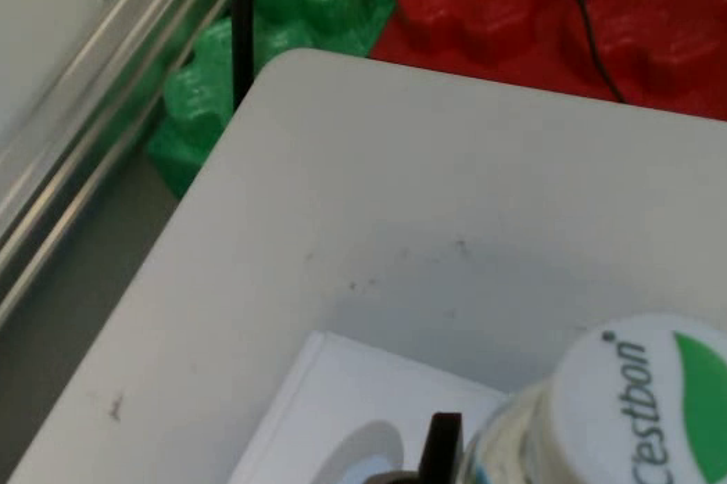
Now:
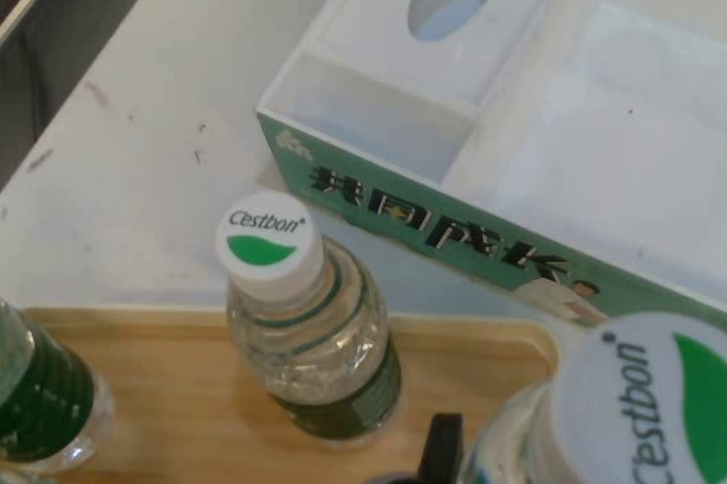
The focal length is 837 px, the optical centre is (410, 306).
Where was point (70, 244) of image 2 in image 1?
out of view
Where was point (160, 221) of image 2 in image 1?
out of view
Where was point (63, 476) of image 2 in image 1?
out of view
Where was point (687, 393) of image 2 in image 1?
moved
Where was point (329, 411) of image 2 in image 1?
out of view
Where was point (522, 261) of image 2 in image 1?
out of view
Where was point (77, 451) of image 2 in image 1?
out of view
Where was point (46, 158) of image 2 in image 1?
out of view
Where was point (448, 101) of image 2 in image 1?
out of view
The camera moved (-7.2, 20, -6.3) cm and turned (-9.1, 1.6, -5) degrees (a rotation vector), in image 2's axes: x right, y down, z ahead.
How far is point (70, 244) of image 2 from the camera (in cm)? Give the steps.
Same point in image 1: out of view, so can't triangulate
Depth ≈ 48.9 cm
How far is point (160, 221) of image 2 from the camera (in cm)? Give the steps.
Same point in image 1: out of view, so can't triangulate
Depth ≈ 49.0 cm
